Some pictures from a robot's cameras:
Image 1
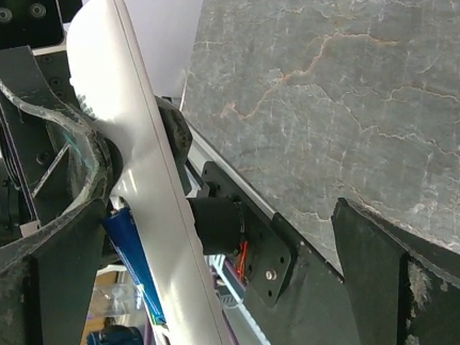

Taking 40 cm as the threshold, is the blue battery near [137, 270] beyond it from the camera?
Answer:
Nope
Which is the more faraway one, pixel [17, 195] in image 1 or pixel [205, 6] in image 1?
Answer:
pixel [205, 6] in image 1
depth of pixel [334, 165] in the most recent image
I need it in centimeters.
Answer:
35.3
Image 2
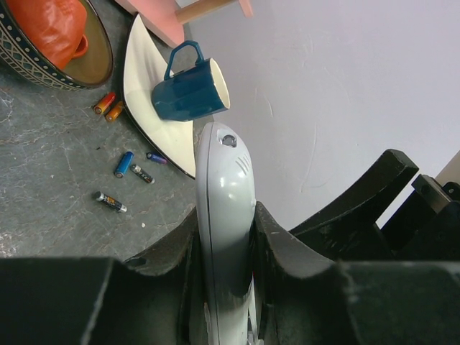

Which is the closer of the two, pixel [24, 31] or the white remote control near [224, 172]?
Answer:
white remote control near [224, 172]
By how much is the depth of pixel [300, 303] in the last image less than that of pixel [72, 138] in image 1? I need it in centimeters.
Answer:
9.4
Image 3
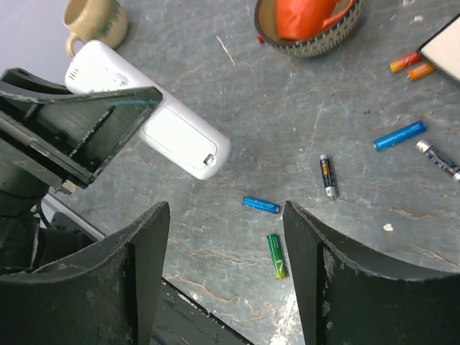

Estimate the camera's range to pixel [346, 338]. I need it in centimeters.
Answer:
7.6
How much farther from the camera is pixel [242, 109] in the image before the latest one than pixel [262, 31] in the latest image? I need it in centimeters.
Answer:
51.9
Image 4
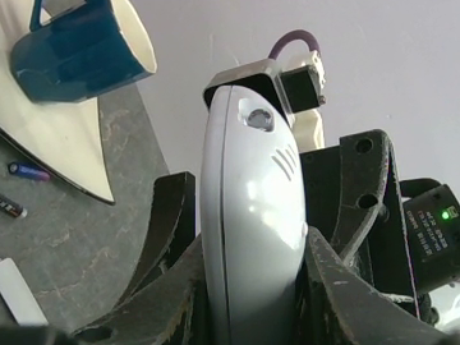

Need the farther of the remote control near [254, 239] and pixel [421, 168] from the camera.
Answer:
pixel [421, 168]
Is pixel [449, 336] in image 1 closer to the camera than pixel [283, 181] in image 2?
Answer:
Yep
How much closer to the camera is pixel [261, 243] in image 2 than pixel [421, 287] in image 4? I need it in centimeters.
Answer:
18.7
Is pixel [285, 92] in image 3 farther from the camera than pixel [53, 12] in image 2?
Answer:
Yep
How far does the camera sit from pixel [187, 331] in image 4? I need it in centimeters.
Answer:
8.2
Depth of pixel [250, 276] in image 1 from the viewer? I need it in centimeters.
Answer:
44.3
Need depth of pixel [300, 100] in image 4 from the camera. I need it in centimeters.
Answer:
26.9
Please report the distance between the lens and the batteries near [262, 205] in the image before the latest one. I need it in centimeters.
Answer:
31.7
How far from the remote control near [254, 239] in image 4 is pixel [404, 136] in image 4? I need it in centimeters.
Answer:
75.7
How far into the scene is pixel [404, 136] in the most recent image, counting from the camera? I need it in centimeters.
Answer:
79.1
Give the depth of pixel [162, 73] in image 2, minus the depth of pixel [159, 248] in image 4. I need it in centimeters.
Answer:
28.5
